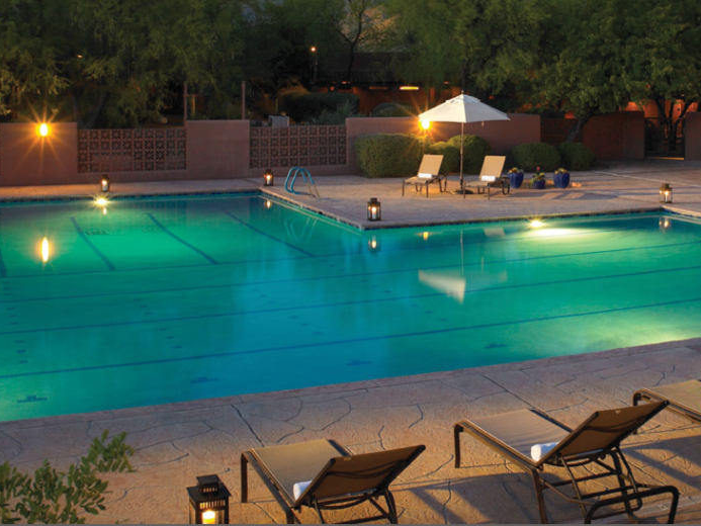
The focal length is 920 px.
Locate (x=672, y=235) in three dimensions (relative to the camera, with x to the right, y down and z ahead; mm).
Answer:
(5430, -470, 15428)

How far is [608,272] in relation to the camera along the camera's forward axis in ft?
41.5

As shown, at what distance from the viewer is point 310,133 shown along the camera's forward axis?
79.5 feet

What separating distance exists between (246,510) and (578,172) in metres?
20.9

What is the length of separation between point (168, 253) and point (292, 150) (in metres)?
10.5

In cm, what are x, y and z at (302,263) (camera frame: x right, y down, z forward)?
(-70, 1, 1346)

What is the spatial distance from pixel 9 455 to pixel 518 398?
3.47m

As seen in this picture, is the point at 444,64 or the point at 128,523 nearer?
the point at 128,523

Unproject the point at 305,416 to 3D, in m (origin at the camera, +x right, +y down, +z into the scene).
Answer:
(-0.31, 1.06, 6.37)

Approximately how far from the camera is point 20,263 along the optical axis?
13395 millimetres

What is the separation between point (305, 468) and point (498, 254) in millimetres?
9471

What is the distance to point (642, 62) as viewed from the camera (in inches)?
980

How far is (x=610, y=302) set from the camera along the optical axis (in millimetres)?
11015

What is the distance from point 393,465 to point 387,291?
7.35 m

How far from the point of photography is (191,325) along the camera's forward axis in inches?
402

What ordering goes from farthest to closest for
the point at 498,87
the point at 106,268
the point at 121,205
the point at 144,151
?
the point at 498,87
the point at 144,151
the point at 121,205
the point at 106,268

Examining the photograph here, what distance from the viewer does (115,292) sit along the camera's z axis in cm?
1166

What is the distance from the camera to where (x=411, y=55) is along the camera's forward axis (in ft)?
111

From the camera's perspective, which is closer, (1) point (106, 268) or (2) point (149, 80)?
(1) point (106, 268)

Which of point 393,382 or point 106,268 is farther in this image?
point 106,268

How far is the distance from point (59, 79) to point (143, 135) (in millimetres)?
2912

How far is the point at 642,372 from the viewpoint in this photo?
725cm

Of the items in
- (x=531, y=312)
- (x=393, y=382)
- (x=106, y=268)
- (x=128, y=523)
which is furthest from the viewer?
(x=106, y=268)
